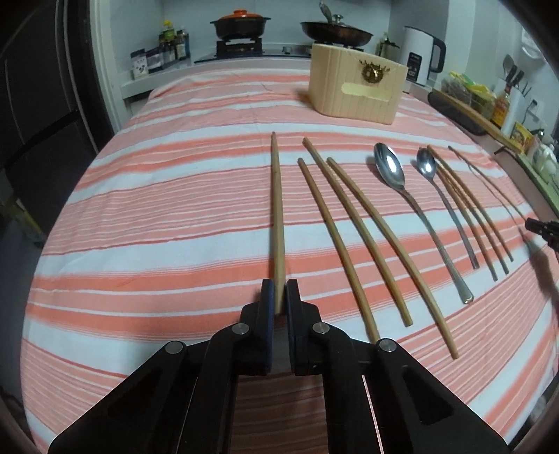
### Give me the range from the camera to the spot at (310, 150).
roughly 24.0 centimetres

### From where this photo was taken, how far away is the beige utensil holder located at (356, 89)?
roughly 28.4 centimetres

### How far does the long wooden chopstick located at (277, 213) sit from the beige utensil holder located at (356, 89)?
roughly 27.8 centimetres

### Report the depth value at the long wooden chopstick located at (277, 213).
roughly 17.7 centimetres

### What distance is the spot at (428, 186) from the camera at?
roughly 22.0 centimetres

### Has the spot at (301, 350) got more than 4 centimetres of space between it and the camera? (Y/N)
Y

